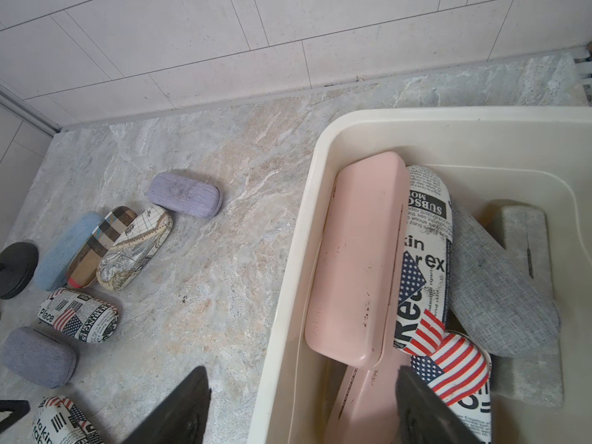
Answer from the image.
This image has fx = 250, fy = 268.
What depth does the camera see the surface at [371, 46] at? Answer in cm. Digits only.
44.4
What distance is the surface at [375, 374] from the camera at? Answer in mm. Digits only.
227
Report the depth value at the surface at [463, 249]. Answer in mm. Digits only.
224
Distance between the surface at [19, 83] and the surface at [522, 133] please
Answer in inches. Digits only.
35.8
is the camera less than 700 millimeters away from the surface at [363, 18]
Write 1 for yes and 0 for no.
1
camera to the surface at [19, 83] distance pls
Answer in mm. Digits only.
577
